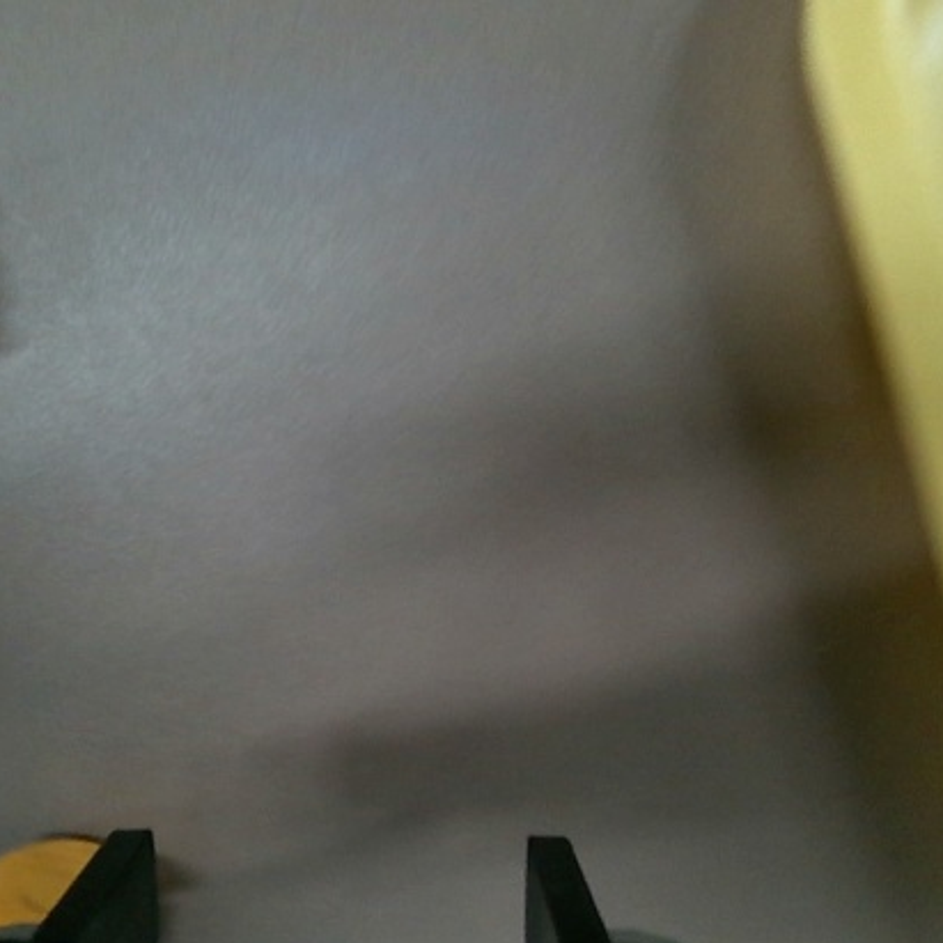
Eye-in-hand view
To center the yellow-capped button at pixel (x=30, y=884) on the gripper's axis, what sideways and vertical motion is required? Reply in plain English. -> You point straight at the yellow-capped button at pixel (x=30, y=884) after moving 7.2 cm left and 1.7 cm down.
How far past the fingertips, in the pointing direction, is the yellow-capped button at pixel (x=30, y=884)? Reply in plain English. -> Looking down the gripper's axis, the fingertips are behind the yellow-capped button at pixel (x=30, y=884) by 3.0 cm.
